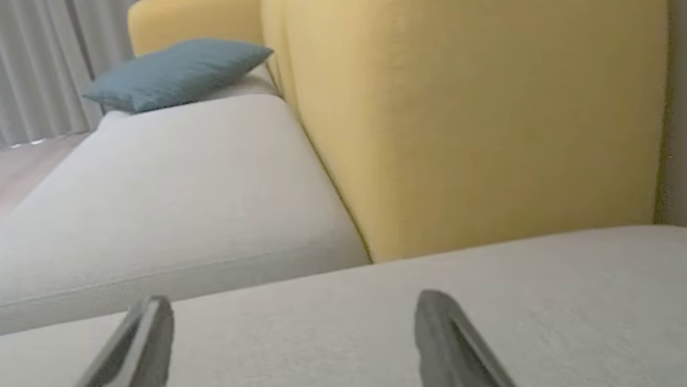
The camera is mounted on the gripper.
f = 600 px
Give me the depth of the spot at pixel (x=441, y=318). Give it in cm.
10.1 cm

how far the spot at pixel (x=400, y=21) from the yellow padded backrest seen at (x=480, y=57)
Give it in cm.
8.4 cm

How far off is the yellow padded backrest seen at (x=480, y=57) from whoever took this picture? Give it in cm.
61.1 cm

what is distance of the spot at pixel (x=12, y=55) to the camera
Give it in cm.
356.8 cm

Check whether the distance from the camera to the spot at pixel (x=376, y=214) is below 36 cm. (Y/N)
N

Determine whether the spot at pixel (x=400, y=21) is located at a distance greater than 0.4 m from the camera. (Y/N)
Y

